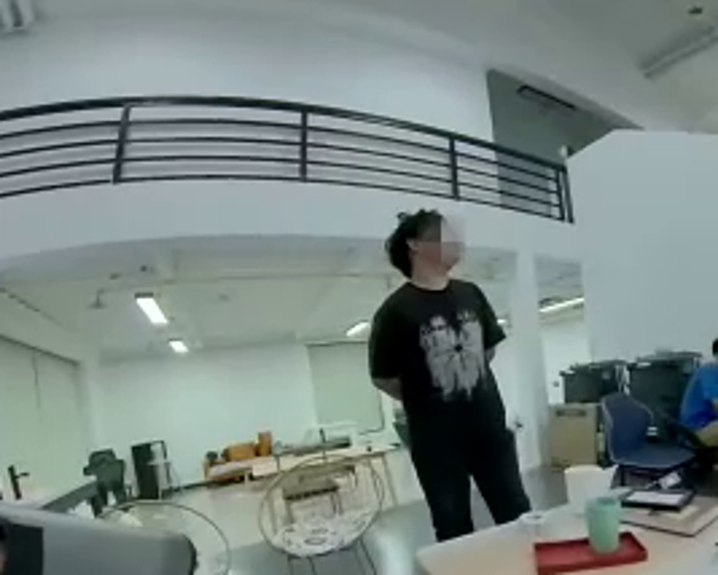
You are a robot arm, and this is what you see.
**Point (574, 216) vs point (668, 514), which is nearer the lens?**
point (668, 514)

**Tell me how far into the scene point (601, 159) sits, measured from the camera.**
3.97 m

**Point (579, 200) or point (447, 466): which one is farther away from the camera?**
point (579, 200)

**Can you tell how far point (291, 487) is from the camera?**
2.64 m

